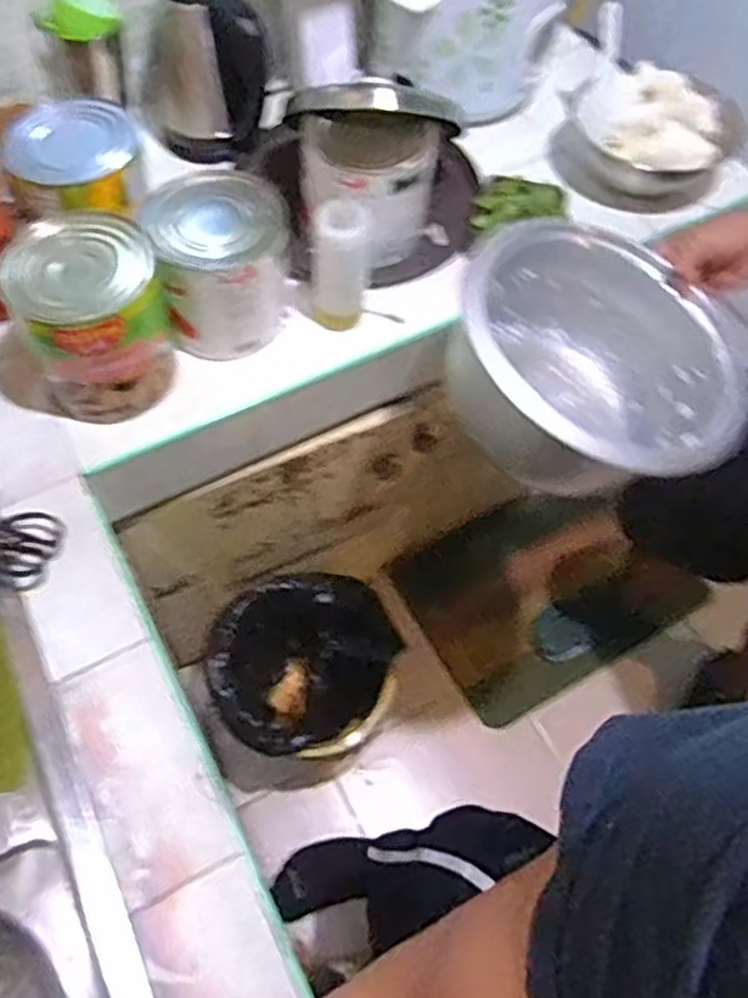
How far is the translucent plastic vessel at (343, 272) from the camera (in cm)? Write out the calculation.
Edges: (341, 198), (339, 331)
Actual size ~ 15.1 cm
Size in pixels = sqrt((341 - 339)**2 + (331 - 198)**2) = 133 px
Focal length ~ 740 px
Distance = focal length * actual size / size in pixels = 740 * 15.1 / 133 = 84.0 cm
